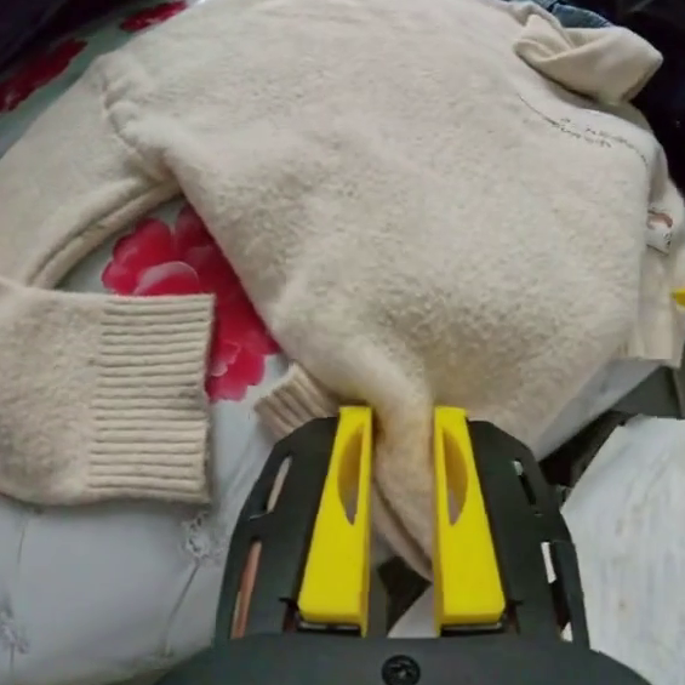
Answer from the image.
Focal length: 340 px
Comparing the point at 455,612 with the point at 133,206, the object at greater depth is the point at 133,206.
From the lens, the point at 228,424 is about 17.8 centimeters away.
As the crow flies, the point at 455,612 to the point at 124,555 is 19.0 centimeters.
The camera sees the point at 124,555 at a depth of 14.9 centimeters.
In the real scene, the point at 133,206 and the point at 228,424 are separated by 15.2 centimeters, point to point.
